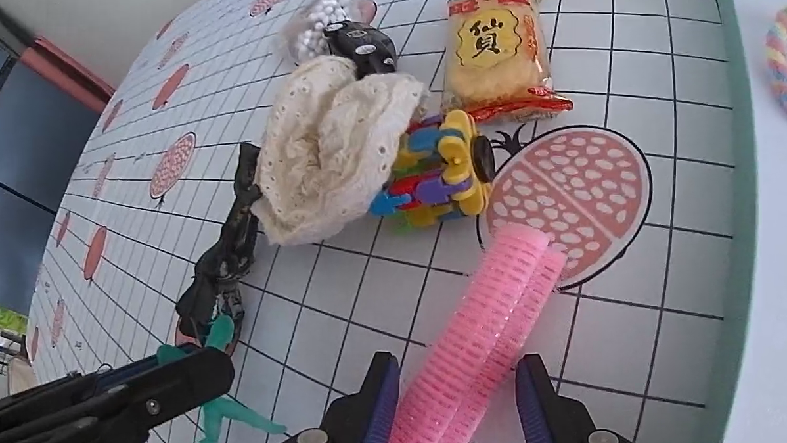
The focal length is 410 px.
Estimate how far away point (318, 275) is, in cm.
17.7
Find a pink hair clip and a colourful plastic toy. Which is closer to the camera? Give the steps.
Pink hair clip: pixel (439, 413), depth ~ 11.2 cm
Colourful plastic toy: pixel (443, 172), depth ~ 13.2 cm
Compare the depths: 11.2 < 13.2
Closer to the camera: pink hair clip
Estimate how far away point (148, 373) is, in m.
0.103
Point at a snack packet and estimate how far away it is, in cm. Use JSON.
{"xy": [498, 71], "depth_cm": 14.5}
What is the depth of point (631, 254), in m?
0.130
